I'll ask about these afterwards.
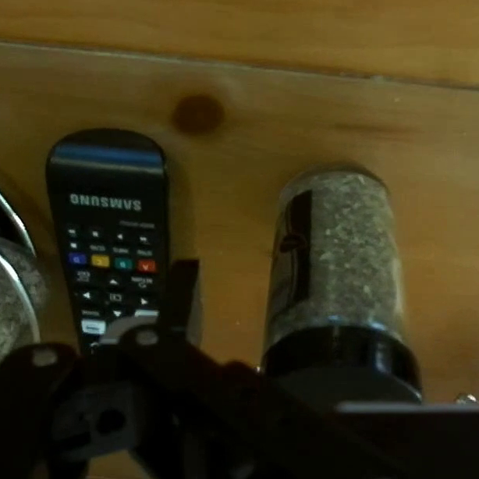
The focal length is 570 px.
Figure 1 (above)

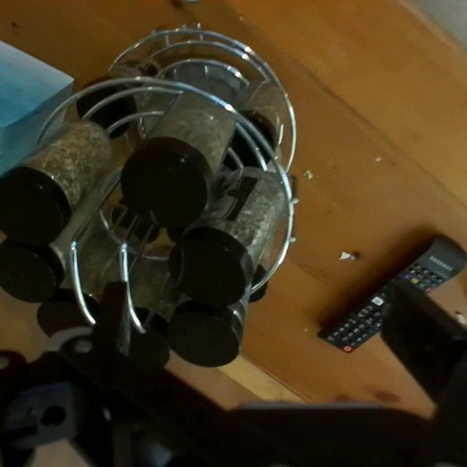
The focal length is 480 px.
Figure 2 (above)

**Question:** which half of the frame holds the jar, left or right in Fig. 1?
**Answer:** right

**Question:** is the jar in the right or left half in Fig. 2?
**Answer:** left

